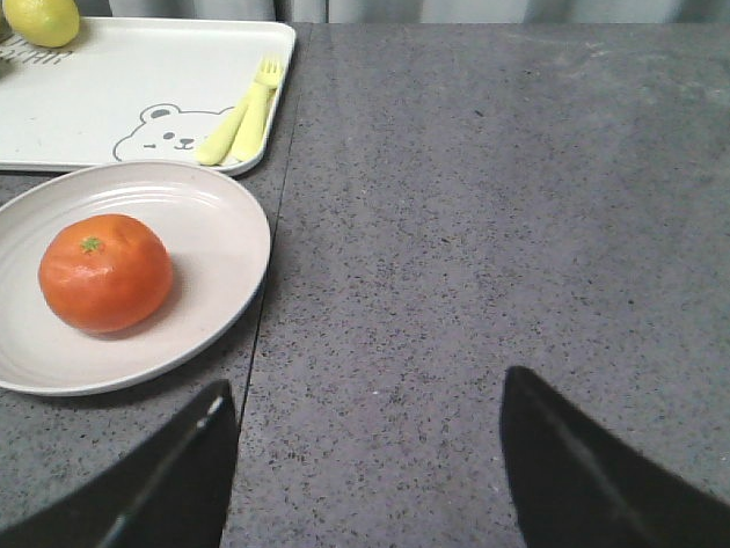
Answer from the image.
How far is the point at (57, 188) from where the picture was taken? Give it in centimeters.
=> 41cm
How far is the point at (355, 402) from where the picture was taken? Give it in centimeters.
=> 32cm
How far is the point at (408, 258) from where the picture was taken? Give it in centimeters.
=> 39cm
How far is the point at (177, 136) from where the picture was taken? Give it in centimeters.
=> 49cm
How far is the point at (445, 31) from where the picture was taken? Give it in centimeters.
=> 63cm
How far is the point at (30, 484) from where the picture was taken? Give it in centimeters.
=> 29cm
